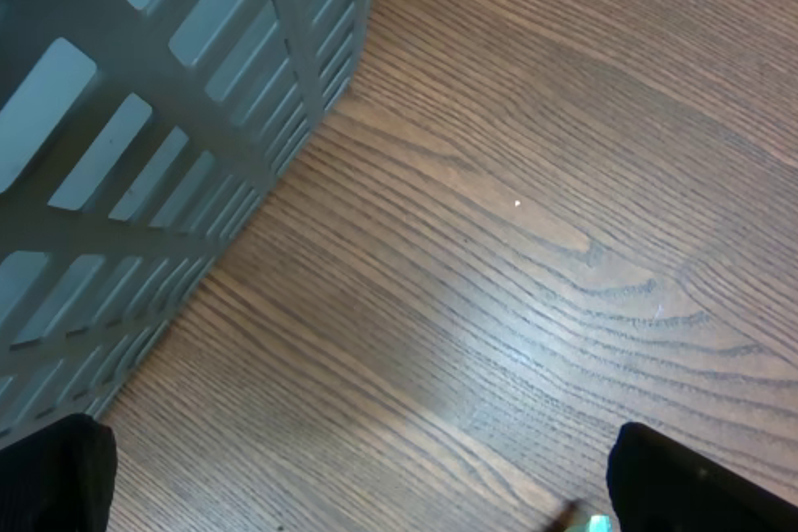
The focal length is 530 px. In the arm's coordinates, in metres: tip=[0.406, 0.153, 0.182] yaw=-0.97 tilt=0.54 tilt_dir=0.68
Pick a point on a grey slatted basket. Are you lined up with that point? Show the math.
Grey slatted basket: pixel (83, 107)
Where the gripper would land: (370, 352)
Offset right in the picture ≈ -0.054 m
Offset up in the picture ≈ 0.063 m
Picture right, in the arm's axes = (cos(yaw), sin(yaw)) = (cos(-0.97), sin(-0.97)) = (0.565, -0.825)
Picture up, in the arm's axes = (-sin(yaw), cos(yaw)) = (0.825, 0.565)
Move = offset right × picture right + offset up × picture up = -0.054 × (0.565, -0.825) + 0.063 × (0.825, 0.565) = (0.021, 0.080) m
Goal = tip + move = (0.406, 0.153) + (0.021, 0.080) = (0.427, 0.233) m
Distance to move = √(0.021² + 0.080²) = 0.083 m
Lined up (within 0.02 m)? 0.083 ≥ 0.02, so no
